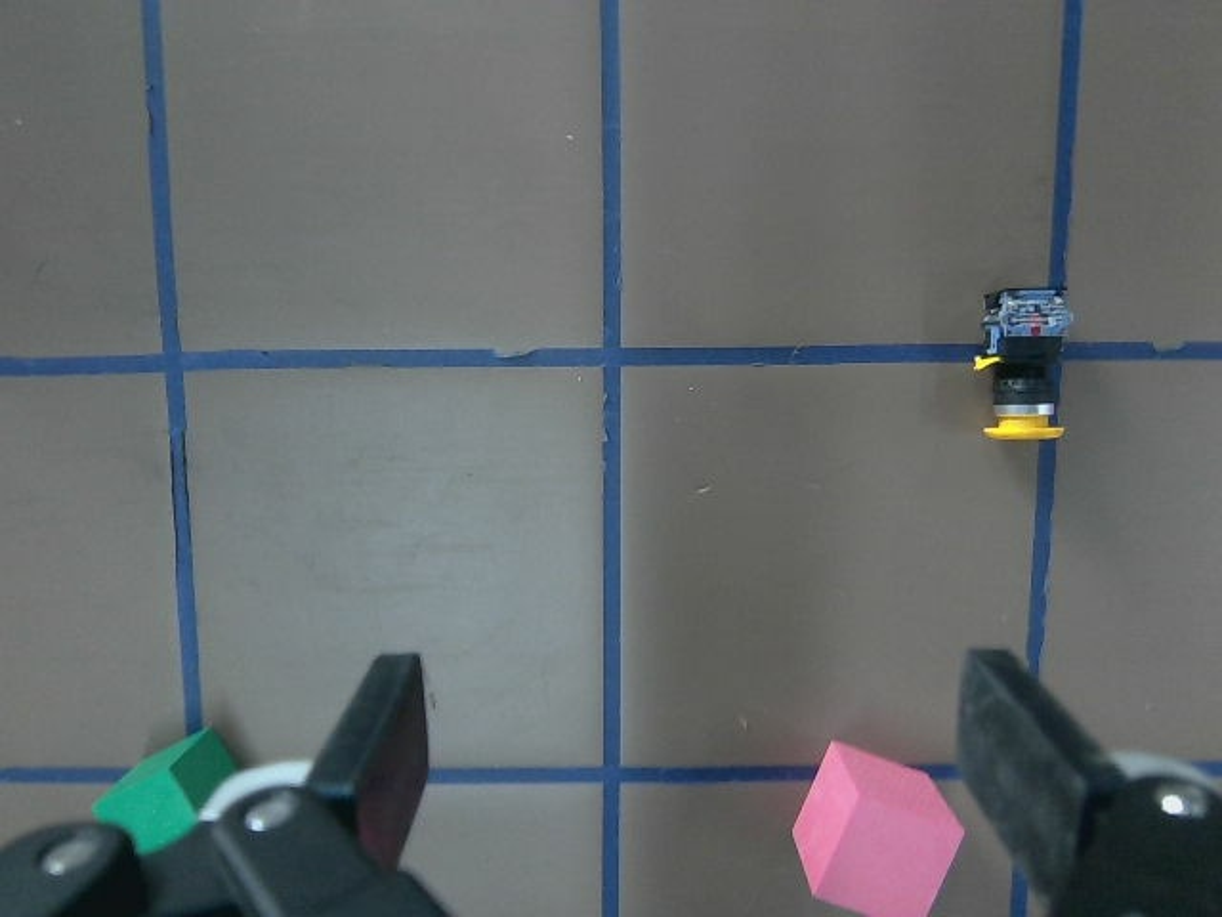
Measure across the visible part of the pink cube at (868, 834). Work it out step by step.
Physical size ≈ 8.0 cm
Opposite edges: (803, 808), (950, 867)
Size in the image = √((950 − 803)² + (867 − 808)²) = 158 px
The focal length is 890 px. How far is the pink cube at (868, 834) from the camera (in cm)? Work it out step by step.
Distance from the camera = focal length × physical size / size in the image = 890 × 8.0 / 158 = 45.1 cm
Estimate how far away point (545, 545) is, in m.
0.493
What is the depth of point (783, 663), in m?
0.501
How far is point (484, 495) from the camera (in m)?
0.489
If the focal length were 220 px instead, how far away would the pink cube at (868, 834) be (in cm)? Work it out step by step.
Distance from the camera = focal length × physical size / size in the image = 220 × 8.0 / 158 = 11.1 cm
